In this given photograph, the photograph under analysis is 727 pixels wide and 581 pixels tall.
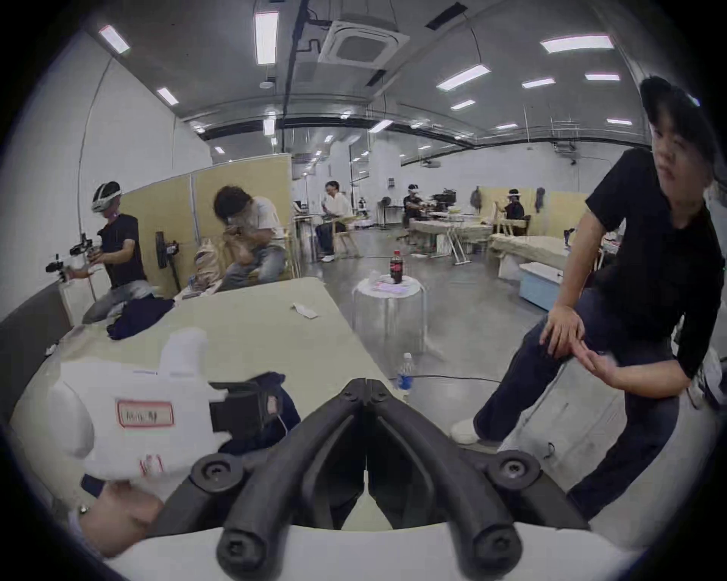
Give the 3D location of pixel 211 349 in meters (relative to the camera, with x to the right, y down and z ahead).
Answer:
(-0.470, 0.181, 0.542)

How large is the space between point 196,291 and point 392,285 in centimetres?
160.7

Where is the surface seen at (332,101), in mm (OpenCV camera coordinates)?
(-998, -6129, 5159)

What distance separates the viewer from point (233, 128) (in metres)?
4.519

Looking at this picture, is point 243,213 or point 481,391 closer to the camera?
point 481,391

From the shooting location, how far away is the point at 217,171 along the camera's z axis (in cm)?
152.1

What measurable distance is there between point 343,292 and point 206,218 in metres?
1.585

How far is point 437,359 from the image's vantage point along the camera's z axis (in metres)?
1.168

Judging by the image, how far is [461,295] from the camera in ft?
6.482

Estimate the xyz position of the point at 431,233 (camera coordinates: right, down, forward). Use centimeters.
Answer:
(125.6, -106.2, 375.1)

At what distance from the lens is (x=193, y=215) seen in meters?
1.564

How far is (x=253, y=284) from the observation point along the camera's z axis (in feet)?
4.808

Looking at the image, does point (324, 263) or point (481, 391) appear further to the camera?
point (324, 263)

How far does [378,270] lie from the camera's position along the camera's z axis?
2.869 metres

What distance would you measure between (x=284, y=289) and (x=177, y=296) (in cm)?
123.4

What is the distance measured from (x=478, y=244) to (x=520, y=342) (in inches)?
112.14

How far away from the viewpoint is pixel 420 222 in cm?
405.5

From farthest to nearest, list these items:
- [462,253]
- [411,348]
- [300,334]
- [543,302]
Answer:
[462,253], [543,302], [411,348], [300,334]

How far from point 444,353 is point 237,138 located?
25.852 feet

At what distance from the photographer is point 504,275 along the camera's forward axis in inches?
92.29

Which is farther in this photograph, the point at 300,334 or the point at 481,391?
the point at 481,391

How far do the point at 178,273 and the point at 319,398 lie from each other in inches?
83.66

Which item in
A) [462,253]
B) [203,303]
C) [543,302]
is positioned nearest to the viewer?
[203,303]
